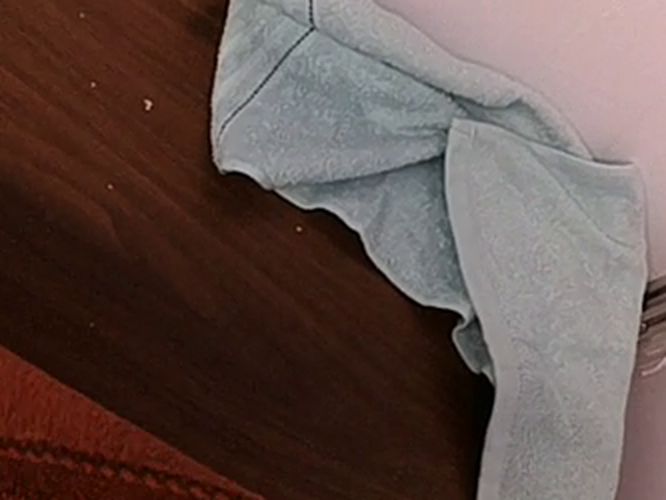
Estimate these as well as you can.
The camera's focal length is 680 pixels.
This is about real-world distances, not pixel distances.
Between the spot at pixel (313,37) and the spot at pixel (525,205), the distance is 0.167 metres.
Relative to the camera, the spot at pixel (563,343) sits at a depth of 0.386 metres.
The nearer to the camera, of the spot at pixel (43,469) and the spot at pixel (525,205), is the spot at pixel (43,469).
The camera is separated from the spot at pixel (313,37) by 0.384 metres.
The estimated distance from the spot at pixel (371,319) to the spot at pixel (629,61) is 0.222 metres.
Relative to the camera, the spot at pixel (629,61) sits at a depth of 0.377 metres.
Straight-line distance, the spot at pixel (43,469) to the spot at pixel (431,449): 0.249 metres.
The spot at pixel (431,449) sits 0.347 metres from the camera.
